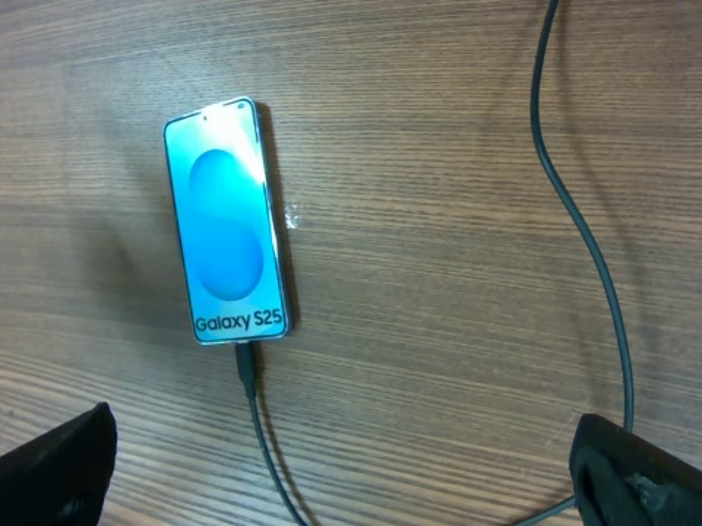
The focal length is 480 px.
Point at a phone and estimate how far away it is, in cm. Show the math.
Pixel: (217, 159)
Opposite edges: (207, 107), (244, 339)
Span in the image = √((244 - 207)² + (339 - 107)²) = 235 px
True span ≈ 14.5 cm
Depth = focal length × true span / span in the image = 480 × 14.5 / 235 = 29.6 cm
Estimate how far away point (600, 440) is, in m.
0.085
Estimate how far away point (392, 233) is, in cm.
26.8
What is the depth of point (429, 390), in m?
0.266
